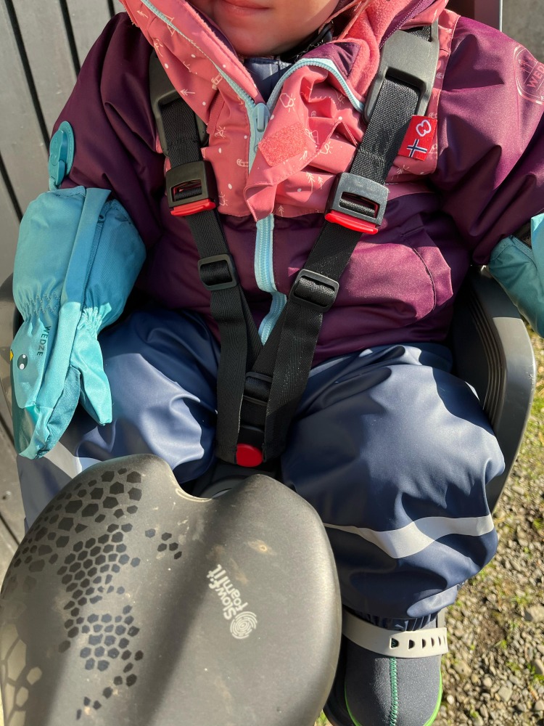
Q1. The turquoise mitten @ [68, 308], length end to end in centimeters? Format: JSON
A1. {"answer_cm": 20.8}

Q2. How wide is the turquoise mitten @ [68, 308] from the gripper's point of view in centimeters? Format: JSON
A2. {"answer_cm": 8.1}

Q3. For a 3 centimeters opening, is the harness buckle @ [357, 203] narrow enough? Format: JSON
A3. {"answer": false}

